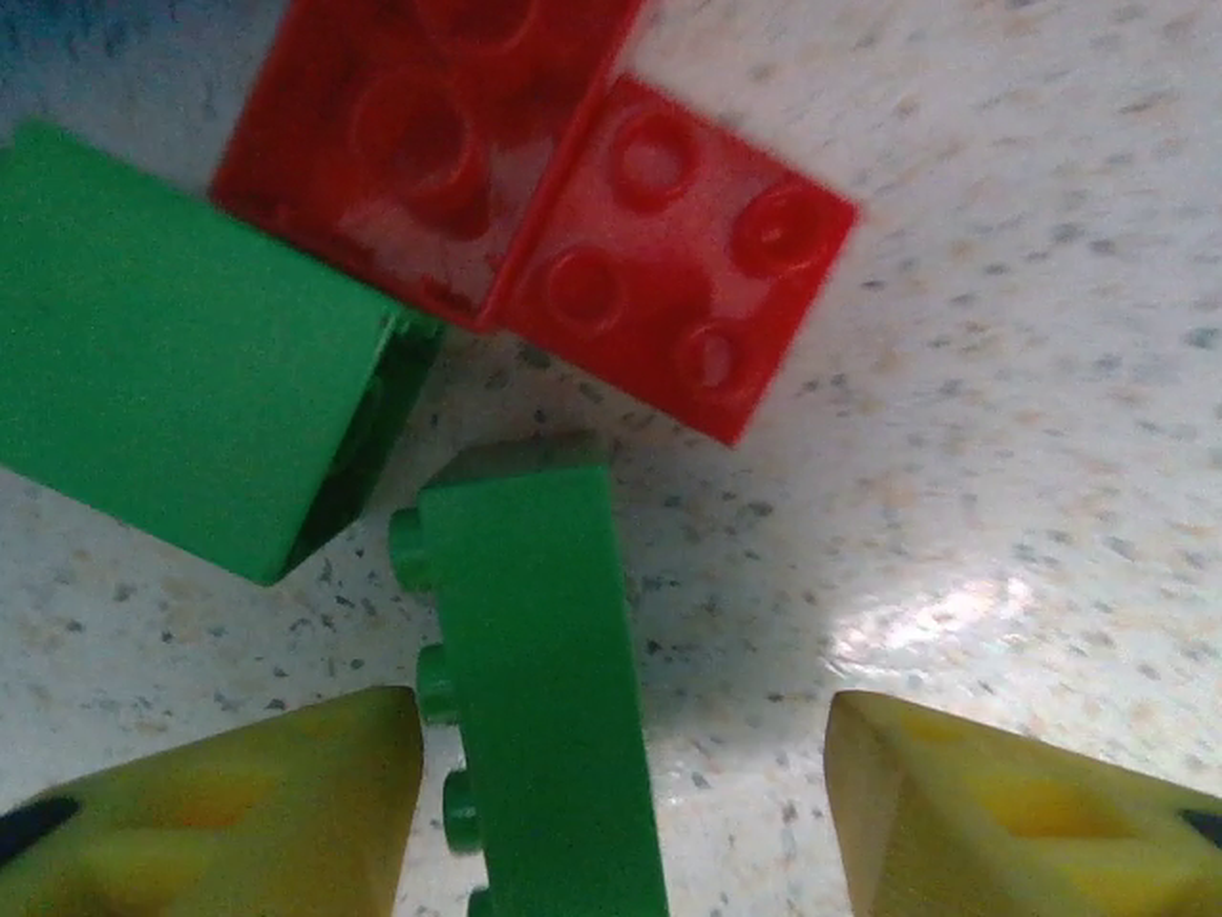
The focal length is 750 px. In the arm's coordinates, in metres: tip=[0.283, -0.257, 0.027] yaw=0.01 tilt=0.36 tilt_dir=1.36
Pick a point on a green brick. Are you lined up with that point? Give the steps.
Green brick: pixel (545, 690)
Spot straight below the gripper: (620, 730)
Error right in the picture ~ -0.009 m
Error up in the picture ~ 0.012 m
Picture right, in the arm's axes = (cos(yaw), sin(yaw)) = (cos(0.01), sin(0.01)) = (1.000, 0.010)
Picture up, in the arm's axes = (-sin(yaw), cos(yaw)) = (-0.010, 1.000)
Move = error right * picture right + error up * picture up = -0.009 * (1.000, 0.010) + 0.012 * (-0.010, 1.000) = (-0.009, 0.012) m
New position = tip + move = (0.283, -0.257) + (-0.009, 0.012) = (0.274, -0.245) m
Distance to move = sqrt((-0.009)**2 + 0.012**2) = 0.015 m
Lined up (within 0.02 m)? 0.015 < 0.02, so yes
